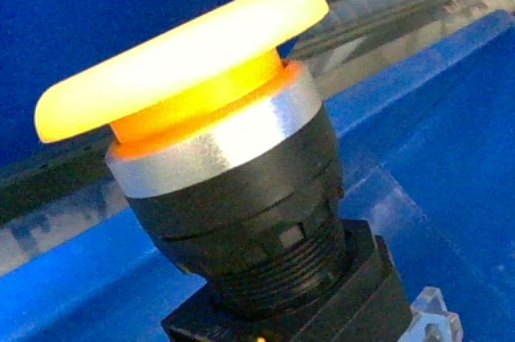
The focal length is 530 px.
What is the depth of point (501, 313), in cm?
49.0
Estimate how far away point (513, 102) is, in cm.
40.2
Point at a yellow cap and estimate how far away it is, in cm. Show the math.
Pixel: (187, 73)
Edge pixels: (166, 34), (204, 115)
Size in pixels = sqrt((204 - 166)**2 + (115 - 34)**2) = 89 px
Real size ~ 1.1 cm
Distance = focal length * real size / size in pixels = 530 * 1.1 / 89 = 6.6 cm
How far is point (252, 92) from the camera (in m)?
0.068
